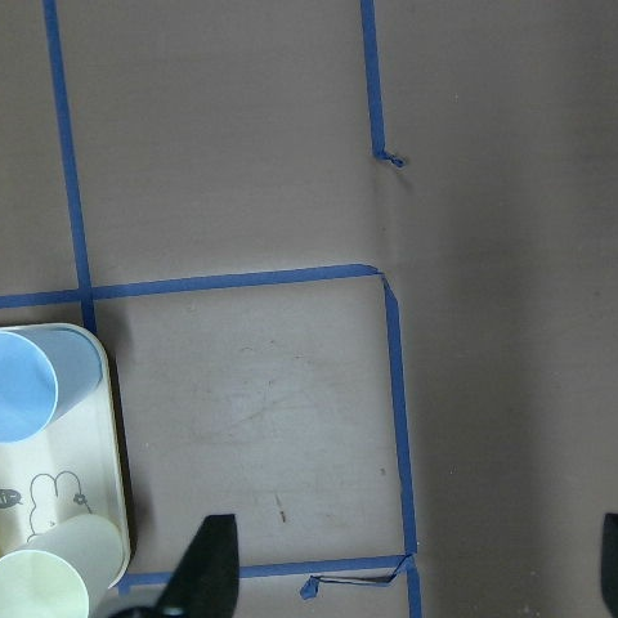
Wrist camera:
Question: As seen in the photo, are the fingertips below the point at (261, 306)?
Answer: Yes.

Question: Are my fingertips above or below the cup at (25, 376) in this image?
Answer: The fingertips appear below the cup at (25, 376) in the image.

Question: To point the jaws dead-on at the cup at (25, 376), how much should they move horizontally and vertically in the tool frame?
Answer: It's 29.1 cm to the left and 2.8 cm down in the gripper's frame.

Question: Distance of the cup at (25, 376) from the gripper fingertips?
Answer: The cup at (25, 376) is 42.0 cm away.

